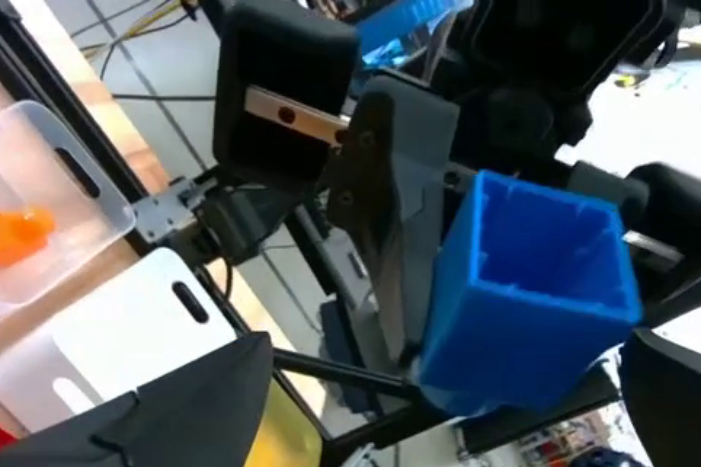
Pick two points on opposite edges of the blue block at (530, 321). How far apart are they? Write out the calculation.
Actual size ≈ 4.7 cm
Opposite edges: (510, 403), (562, 193)
Size in pixels = √((562 − 510)² + (403 − 193)²) = 216 px
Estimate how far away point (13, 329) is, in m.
0.393
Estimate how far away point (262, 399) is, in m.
0.101
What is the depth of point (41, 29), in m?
0.592
